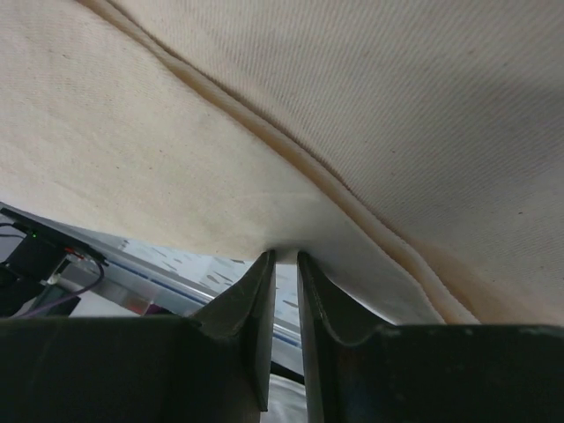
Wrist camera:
The spot at (25, 399) has a depth from the camera of 3 centimetres.
The spot at (308, 126) has a depth from the camera of 8 centimetres.
The spot at (247, 265) has a depth from the camera of 21 centimetres.
The spot at (137, 300) has a depth from the camera of 95 centimetres.
The spot at (248, 144) has a depth from the camera of 9 centimetres.
